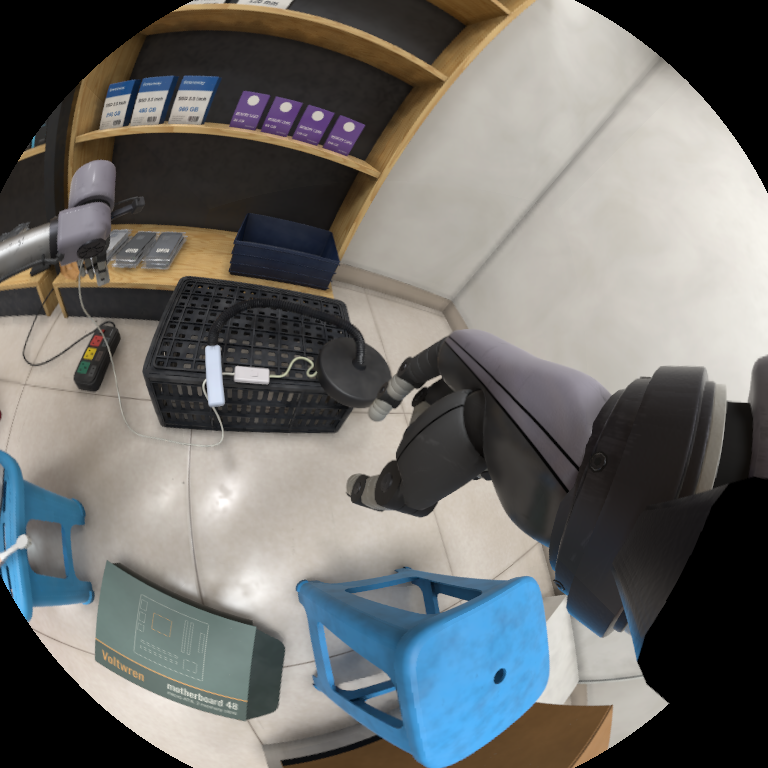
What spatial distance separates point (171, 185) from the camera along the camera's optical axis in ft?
1.47

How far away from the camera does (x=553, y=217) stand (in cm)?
79.1

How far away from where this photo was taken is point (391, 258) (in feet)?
3.39

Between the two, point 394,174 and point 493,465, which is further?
point 394,174

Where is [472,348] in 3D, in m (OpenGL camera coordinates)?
(0.034, 0.014, -0.094)

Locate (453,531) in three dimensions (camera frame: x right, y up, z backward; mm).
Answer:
(198, -421, -637)

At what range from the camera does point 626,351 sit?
0.59 meters

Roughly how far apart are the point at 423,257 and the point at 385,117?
2.119 feet

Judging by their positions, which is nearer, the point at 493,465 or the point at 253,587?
the point at 493,465

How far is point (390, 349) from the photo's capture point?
37.77 inches

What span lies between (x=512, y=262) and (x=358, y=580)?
129.5cm

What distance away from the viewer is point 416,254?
1.04 meters

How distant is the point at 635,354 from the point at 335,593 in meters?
1.04

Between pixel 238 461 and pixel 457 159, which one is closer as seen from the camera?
pixel 238 461

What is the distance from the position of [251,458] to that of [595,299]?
1175 mm

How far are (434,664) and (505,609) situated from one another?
11.5 cm

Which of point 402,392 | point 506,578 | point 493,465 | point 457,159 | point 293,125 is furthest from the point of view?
point 457,159

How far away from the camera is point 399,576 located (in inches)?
16.84

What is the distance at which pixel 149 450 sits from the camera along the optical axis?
0.38m

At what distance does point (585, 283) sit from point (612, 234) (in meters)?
0.25

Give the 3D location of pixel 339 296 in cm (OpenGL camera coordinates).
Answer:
(-18.1, 35.6, -100.0)

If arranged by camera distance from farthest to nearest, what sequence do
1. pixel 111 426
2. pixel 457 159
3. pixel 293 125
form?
pixel 457 159
pixel 293 125
pixel 111 426

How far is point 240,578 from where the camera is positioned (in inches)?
13.52
